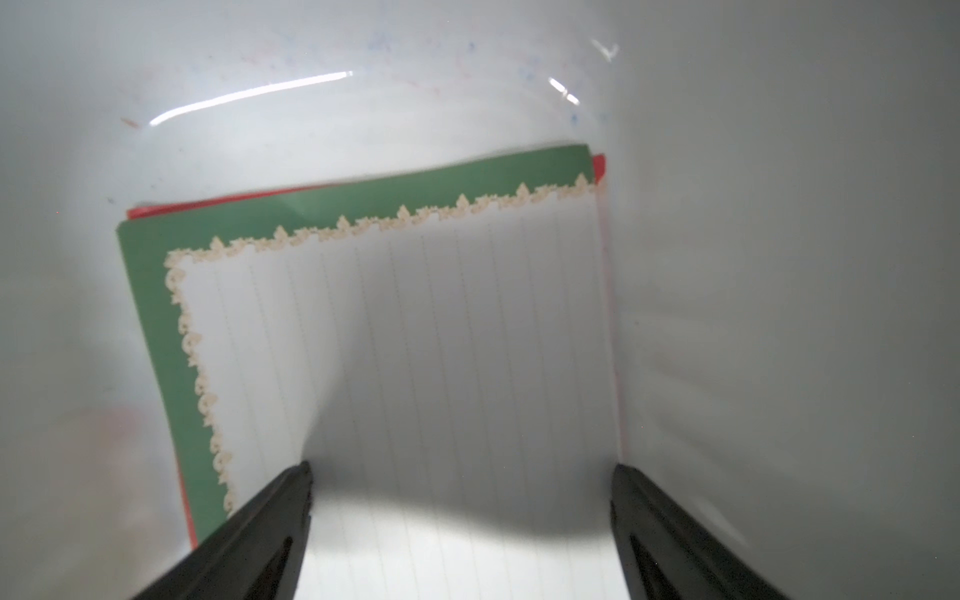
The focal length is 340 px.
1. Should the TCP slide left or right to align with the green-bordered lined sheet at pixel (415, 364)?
Left!
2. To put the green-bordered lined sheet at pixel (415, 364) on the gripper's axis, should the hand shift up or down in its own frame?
Up
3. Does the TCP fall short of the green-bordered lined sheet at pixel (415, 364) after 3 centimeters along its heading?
no
